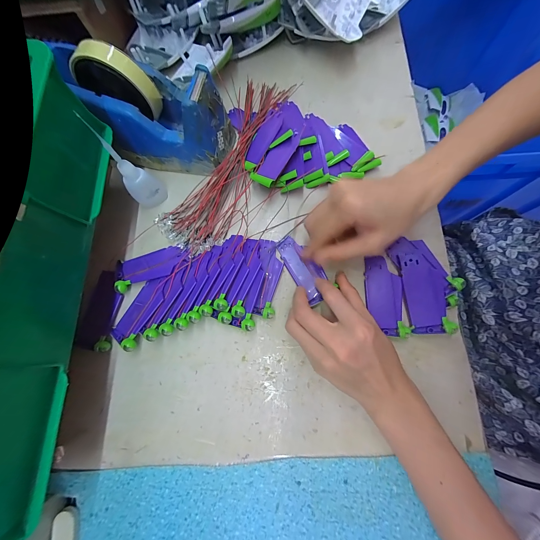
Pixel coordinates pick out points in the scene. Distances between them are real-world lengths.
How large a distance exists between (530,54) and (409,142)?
652mm

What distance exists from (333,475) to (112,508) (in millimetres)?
214

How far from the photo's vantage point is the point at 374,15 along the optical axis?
335 millimetres

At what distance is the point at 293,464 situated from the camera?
0.22 meters

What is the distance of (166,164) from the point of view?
0.984 ft

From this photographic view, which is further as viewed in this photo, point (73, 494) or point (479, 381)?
point (479, 381)

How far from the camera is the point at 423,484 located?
0.599 feet

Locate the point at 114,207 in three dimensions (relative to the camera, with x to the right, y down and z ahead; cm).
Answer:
(-20.8, -8.3, 30.4)

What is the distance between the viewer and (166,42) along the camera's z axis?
1.185 ft

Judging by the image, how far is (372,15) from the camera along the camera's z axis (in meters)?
0.33

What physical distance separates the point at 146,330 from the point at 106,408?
0.306 feet

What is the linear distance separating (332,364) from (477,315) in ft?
0.95

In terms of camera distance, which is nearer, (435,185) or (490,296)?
(435,185)

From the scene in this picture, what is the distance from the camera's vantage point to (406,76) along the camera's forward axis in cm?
32.7

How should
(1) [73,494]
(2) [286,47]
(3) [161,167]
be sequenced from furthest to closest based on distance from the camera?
1. (2) [286,47]
2. (3) [161,167]
3. (1) [73,494]

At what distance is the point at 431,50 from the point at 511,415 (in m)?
0.81

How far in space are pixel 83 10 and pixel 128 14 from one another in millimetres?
82

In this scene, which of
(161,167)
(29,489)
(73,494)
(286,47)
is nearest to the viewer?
(29,489)

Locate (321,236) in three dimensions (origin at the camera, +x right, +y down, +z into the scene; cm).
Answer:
(5.2, -3.3, 22.9)

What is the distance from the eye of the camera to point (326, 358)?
197 mm

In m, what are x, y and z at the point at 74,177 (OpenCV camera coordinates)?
(-0.204, -0.097, 0.237)

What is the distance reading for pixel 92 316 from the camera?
261 mm
